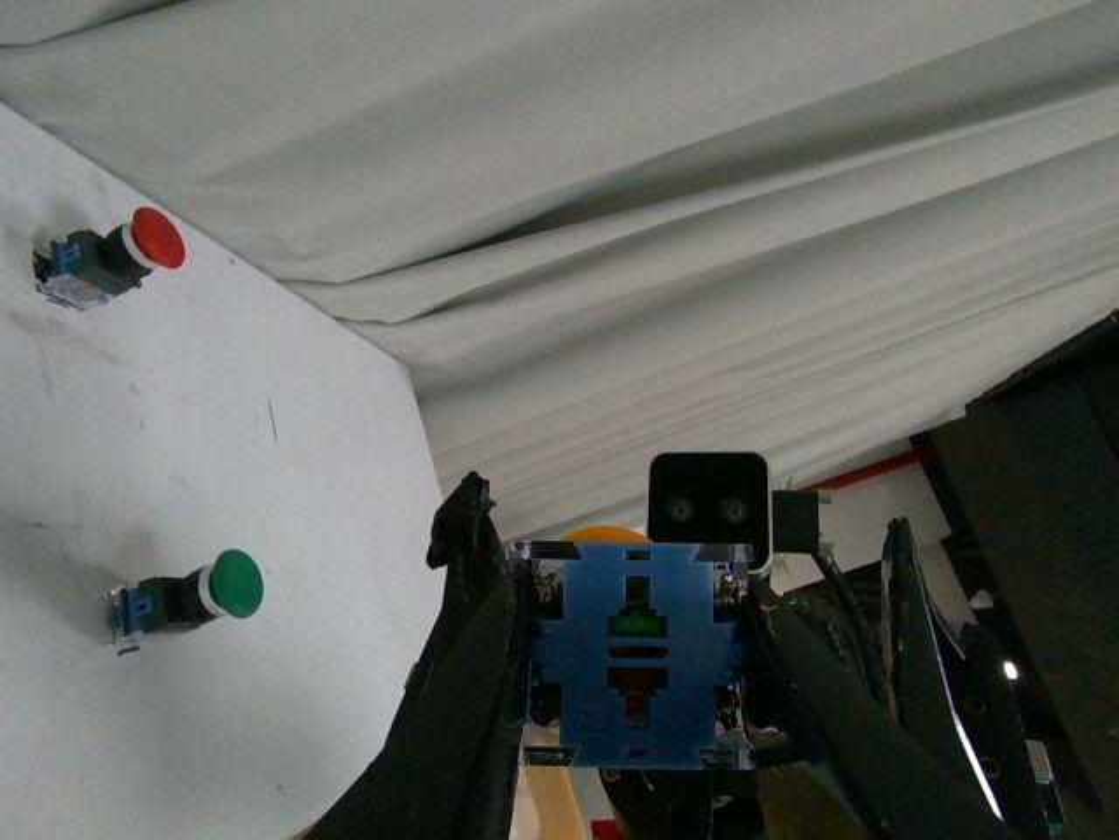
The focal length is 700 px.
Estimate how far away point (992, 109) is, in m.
0.685
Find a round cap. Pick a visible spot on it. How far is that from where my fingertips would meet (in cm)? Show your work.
Where the fingertips would meet: at (621, 577), depth: about 10.2 cm
Round cap: at (235, 578), depth: about 37.9 cm
Forward = object depth - fingertip depth = 37.9 - 10.2 = 27.7 cm
Right of the fingertips: about -18.6 cm
Down from the fingertips: about 5.9 cm
Total distance = sqrt(forward^2 + right^2 + down^2) = sqrt(27.7^2 + (-18.6)^2 + 5.9^2) = 33.9 cm
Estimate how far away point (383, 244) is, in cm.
66.0
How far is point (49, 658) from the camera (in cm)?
33.8
